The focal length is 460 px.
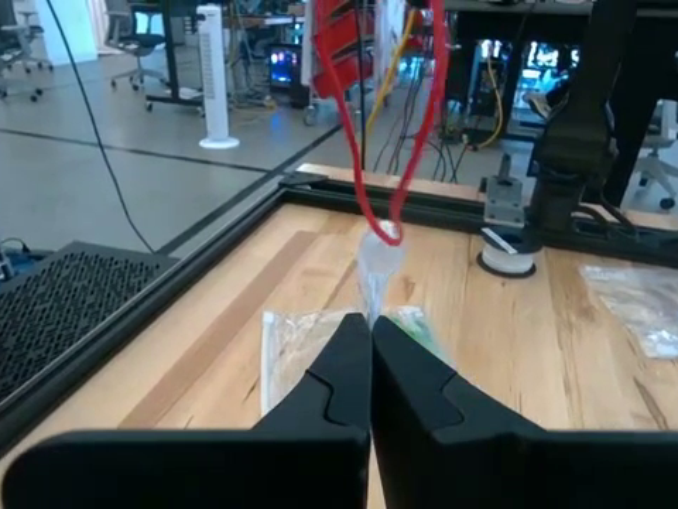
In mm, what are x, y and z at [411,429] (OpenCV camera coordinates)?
(10, 25, 65)

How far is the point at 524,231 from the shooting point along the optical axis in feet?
1.838

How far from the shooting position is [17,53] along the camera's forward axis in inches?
153.90

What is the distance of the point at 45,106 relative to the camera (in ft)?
13.767

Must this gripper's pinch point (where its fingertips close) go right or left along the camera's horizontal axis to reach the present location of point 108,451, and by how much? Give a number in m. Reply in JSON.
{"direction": "left", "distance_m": 0.023}

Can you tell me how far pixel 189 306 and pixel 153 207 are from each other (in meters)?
2.121

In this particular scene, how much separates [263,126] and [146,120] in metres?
1.036

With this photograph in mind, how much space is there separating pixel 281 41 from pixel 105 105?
1.791m

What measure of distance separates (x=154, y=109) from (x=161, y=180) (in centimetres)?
195.0

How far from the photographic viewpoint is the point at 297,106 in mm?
4134

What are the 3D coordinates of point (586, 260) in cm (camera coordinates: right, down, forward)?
(29.9, 0.8, 56.1)

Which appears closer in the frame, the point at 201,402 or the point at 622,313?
the point at 201,402

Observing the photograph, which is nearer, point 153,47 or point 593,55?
point 593,55

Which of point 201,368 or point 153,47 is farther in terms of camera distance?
point 153,47

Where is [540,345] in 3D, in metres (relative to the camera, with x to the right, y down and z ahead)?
(0.182, 0.083, 0.418)

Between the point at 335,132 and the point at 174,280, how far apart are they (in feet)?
11.385

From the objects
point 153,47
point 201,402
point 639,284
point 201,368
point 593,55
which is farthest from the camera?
point 153,47

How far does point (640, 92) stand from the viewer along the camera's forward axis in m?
0.811

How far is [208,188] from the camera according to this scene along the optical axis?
103.41 inches

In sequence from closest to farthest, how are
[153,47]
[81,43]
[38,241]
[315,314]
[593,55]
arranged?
[315,314]
[593,55]
[38,241]
[153,47]
[81,43]

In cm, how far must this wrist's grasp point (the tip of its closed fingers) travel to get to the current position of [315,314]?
33.7

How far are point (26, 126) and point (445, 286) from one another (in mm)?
4247

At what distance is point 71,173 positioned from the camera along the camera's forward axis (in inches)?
108.41

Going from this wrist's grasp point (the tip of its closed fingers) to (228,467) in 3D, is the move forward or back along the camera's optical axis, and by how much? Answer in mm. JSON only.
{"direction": "back", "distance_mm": 76}

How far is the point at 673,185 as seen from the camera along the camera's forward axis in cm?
287.7

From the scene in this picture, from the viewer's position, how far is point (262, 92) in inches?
158.57

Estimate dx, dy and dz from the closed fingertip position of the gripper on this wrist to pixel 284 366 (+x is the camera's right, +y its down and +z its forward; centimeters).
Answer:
(-5.2, 7.3, 26.6)
